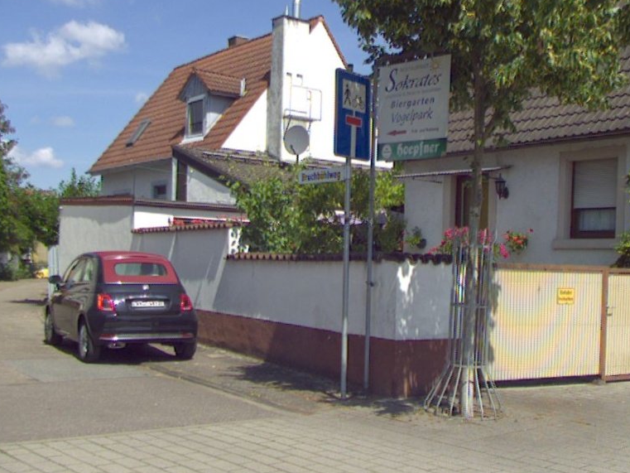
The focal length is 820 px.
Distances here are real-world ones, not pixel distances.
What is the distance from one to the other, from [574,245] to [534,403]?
17.7 feet

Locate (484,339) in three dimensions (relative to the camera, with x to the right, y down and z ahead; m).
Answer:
(2.01, 1.18, 9.79)

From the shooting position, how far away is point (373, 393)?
9.09m

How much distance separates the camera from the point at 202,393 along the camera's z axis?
883 centimetres

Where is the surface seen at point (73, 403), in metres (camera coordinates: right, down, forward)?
(-2.34, 1.56, 7.85)

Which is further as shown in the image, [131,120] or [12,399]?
[131,120]

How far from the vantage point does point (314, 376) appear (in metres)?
9.98

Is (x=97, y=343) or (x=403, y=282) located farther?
(x=97, y=343)

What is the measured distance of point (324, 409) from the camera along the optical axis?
27.1ft

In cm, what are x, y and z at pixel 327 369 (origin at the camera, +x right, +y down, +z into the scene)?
(15, 160, 1017)

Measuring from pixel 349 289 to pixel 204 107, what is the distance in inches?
681

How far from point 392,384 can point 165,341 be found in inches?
162

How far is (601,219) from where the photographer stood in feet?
44.7

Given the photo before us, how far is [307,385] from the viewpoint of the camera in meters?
9.57

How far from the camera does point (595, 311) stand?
10.7m

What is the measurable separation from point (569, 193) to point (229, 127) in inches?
518

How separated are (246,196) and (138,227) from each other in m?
4.73

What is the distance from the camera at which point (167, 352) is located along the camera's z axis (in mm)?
12349

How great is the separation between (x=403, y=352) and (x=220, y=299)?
463cm

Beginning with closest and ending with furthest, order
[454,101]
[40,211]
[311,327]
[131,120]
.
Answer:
[454,101] → [311,327] → [40,211] → [131,120]

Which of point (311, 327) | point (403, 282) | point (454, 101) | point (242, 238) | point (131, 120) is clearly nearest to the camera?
point (403, 282)

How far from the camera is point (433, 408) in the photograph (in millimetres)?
8168
